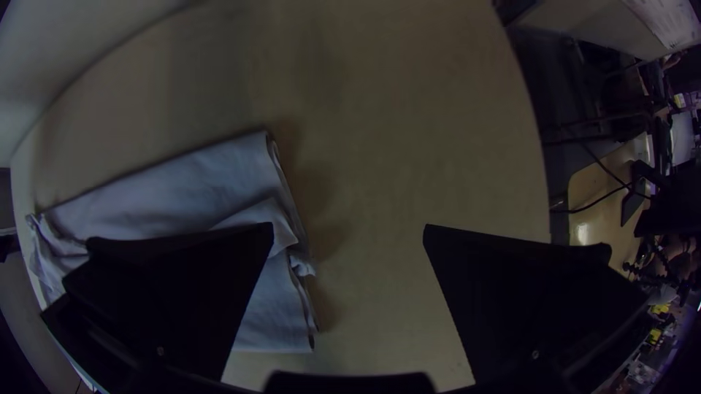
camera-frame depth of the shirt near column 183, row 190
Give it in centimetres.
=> about 19.9 centimetres
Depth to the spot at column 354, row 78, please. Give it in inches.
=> about 8.6 inches
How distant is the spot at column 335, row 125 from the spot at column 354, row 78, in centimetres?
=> about 4.7 centimetres
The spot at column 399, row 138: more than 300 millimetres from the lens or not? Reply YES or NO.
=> NO
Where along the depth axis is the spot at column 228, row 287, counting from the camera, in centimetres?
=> about 7.0 centimetres
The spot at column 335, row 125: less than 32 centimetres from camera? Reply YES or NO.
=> YES
